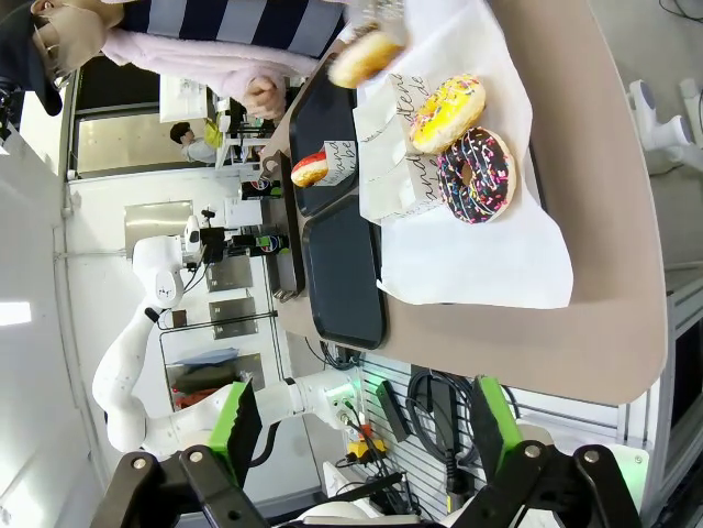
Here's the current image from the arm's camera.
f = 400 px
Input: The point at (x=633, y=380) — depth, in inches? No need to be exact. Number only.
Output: 10
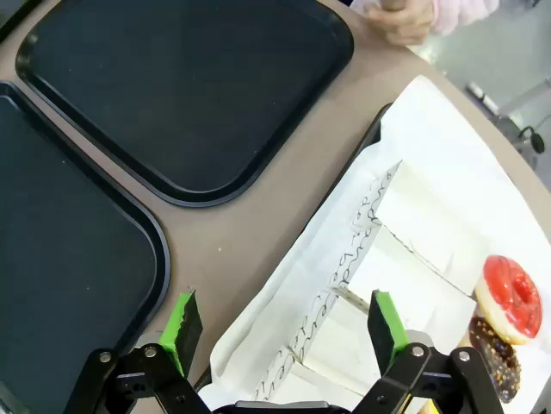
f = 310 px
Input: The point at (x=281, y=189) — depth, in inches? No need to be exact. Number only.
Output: 10
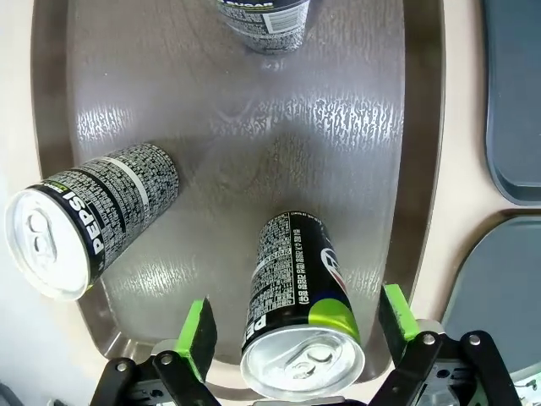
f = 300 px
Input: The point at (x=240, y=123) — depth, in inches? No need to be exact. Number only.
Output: 8
